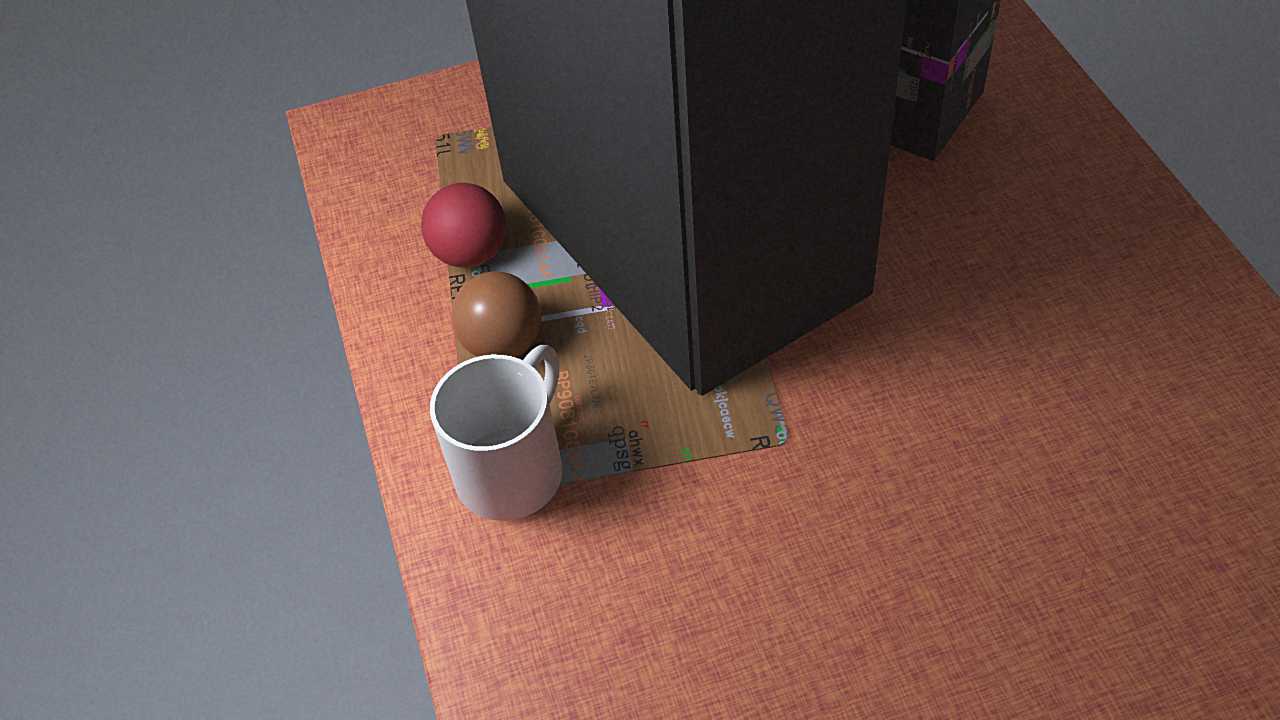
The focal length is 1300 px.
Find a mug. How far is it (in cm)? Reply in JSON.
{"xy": [497, 416], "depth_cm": 92.4}
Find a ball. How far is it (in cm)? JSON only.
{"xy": [496, 315], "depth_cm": 93.1}
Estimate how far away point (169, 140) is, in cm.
217.8
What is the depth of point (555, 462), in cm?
88.9
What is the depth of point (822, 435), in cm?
92.2
